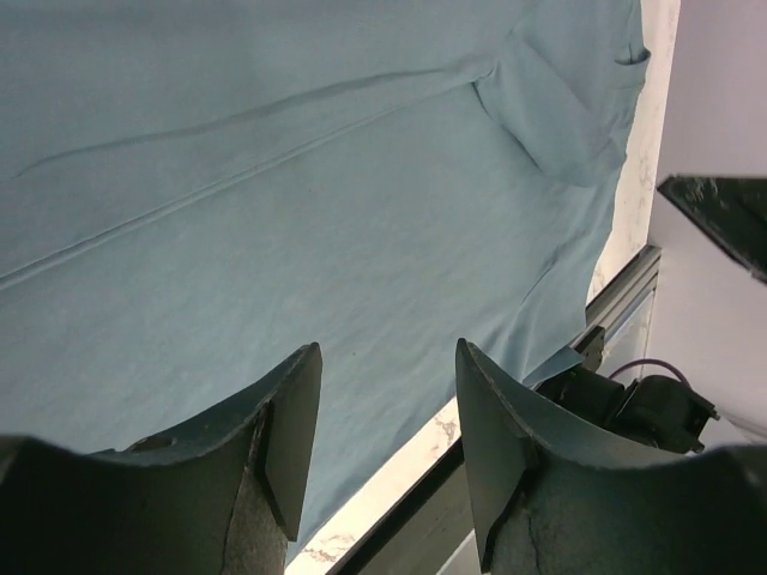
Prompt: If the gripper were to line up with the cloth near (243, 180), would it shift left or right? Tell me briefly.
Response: Measured against the claw, the cloth near (243, 180) lies left.

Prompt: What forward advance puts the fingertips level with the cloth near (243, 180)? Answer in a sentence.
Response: In the pointing direction, the distance still to close between the jaws and the cloth near (243, 180) is 9.8 centimetres.

